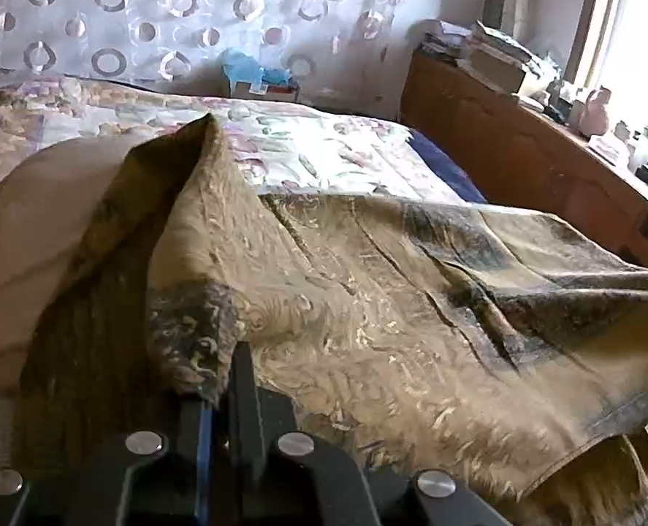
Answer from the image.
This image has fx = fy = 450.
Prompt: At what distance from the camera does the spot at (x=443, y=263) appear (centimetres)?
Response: 23.3 centimetres

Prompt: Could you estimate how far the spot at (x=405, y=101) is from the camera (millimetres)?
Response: 2305 millimetres

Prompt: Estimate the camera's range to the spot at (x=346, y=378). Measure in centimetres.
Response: 15.3 centimetres

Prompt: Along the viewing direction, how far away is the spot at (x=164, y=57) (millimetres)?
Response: 1726 millimetres

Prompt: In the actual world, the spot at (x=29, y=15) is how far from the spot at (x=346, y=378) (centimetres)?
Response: 198.0 centimetres

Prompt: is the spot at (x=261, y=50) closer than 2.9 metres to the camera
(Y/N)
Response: Y

